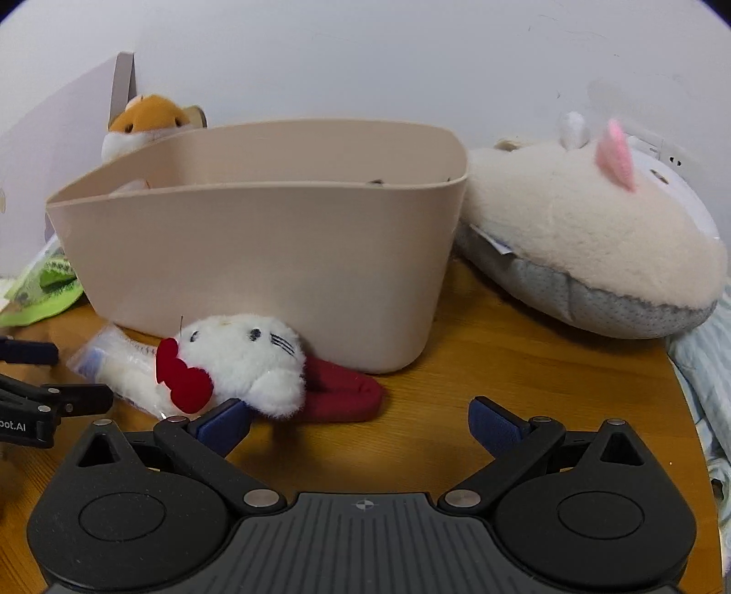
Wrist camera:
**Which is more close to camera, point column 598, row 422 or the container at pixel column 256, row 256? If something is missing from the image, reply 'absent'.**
The container at pixel column 256, row 256.

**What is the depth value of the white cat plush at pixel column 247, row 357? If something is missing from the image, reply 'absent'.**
Approx. 13.7 centimetres.

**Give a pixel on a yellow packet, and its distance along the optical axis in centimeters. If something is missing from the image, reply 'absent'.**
absent

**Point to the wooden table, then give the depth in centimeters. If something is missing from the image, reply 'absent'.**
column 525, row 388, 19.7 centimetres

